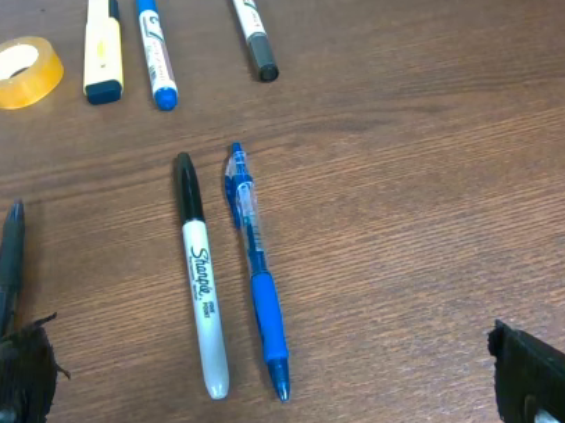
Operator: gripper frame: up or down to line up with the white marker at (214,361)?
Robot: down
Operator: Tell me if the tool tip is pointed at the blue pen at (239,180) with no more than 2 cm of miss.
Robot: no
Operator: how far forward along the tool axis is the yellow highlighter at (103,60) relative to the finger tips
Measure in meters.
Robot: 0.248 m
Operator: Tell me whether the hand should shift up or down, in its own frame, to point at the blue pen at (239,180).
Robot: down
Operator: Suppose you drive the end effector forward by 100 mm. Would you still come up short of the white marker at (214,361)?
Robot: no
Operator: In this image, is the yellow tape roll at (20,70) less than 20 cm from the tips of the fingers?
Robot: no
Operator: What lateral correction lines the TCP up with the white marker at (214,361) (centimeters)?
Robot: 2.7 cm left
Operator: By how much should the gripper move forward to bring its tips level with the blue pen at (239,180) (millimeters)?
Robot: 157 mm
